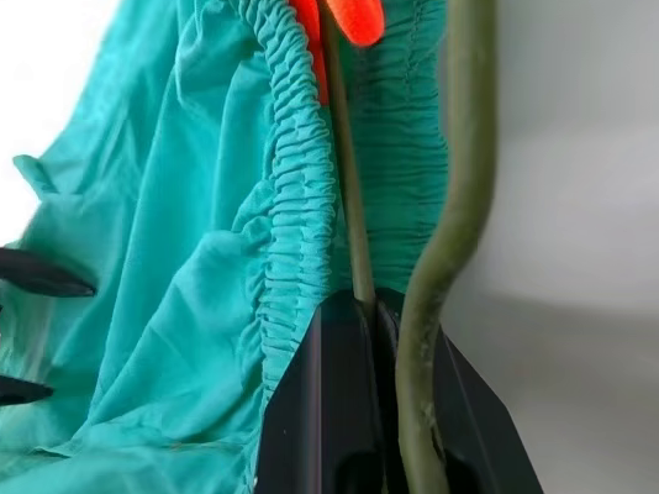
Need the farther of the spot at column 79, row 283 and the spot at column 406, row 20 from the camera. -> The spot at column 79, row 283
How far would I have to move to get from the spot at column 455, row 392 to the spot at column 406, row 20 in a straight line in m? Round it. -> 0.09 m
Estimate the true distance between the spot at column 507, row 297 and the spot at column 330, row 47. Answer in m. Round it. -> 0.08 m
Does the spot at column 330, row 47 lie farther from the camera than the spot at column 507, row 297? Return a boolean. -> False
Measure the straight-line distance from the spot at column 404, row 247 to the spot at column 79, row 283. Answer in m. Round it. -> 0.19 m
